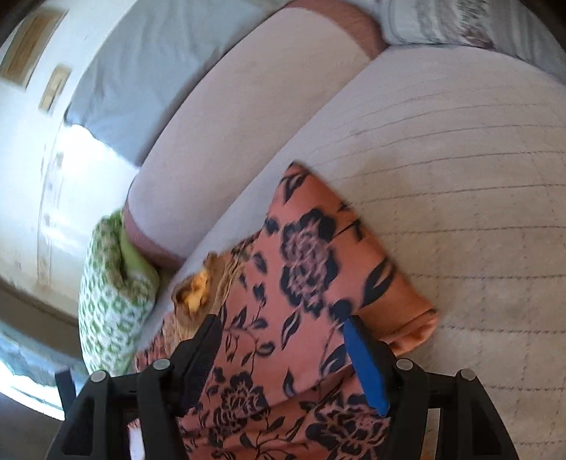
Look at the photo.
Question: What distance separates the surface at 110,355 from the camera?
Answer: 0.433m

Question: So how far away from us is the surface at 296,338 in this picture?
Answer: 0.152m

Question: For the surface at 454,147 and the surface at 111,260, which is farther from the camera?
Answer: the surface at 111,260

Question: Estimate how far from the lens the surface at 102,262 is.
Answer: 0.475m

